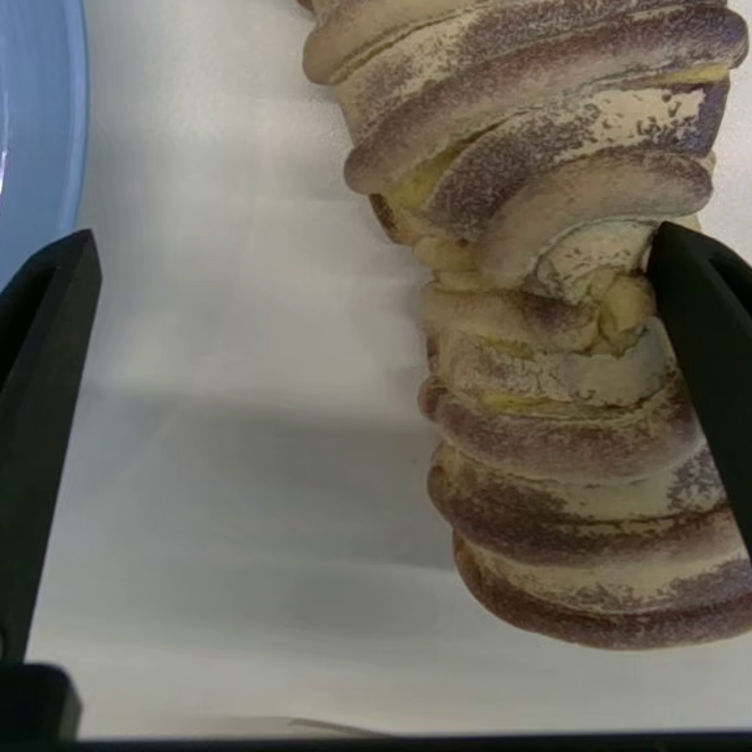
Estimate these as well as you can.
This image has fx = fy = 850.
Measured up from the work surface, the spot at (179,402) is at 0.0 cm.
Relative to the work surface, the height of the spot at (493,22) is 4.7 cm.
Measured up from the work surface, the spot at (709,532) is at 4.0 cm.
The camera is 17.3 cm above the work surface.
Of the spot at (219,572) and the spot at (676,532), the spot at (676,532) is higher.
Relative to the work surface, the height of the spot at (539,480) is 3.7 cm.
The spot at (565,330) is 4.3 cm above the work surface.
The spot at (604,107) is 4.7 cm above the work surface.
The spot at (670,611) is 3.8 cm above the work surface.
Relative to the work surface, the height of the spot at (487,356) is 3.6 cm.
